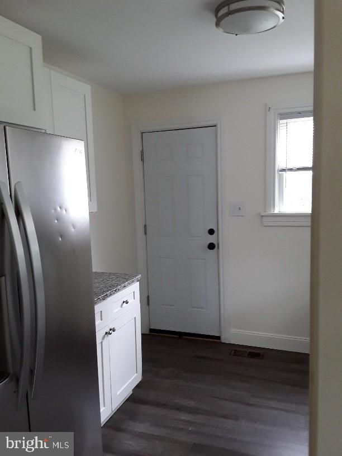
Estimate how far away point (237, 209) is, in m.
3.469
